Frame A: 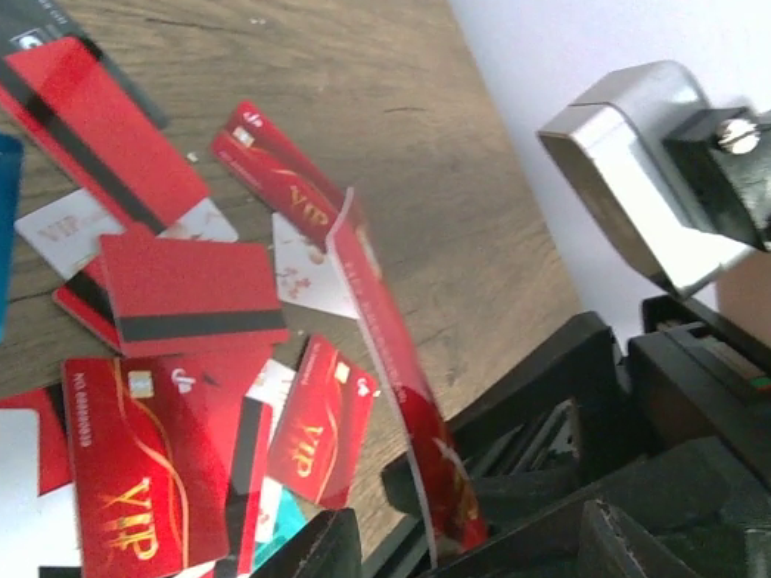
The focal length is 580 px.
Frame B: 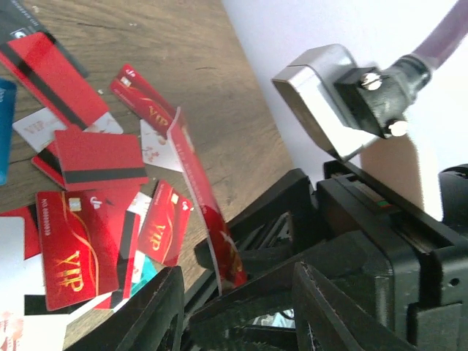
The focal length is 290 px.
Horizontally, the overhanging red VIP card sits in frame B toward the left.
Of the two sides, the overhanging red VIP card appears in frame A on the left.
